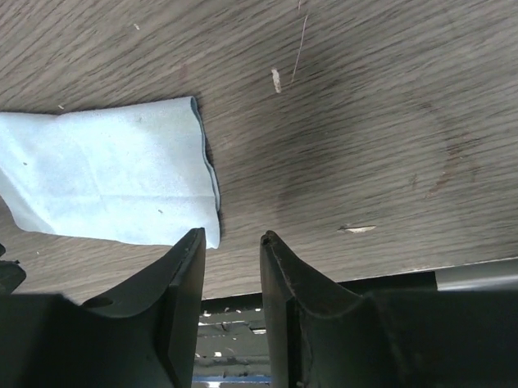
Along the approach axis, how far is the cloth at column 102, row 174 ahead of the jaws in inches? Close to 1.4 in.
Where's the cloth relative to the claw, left or right? Left!
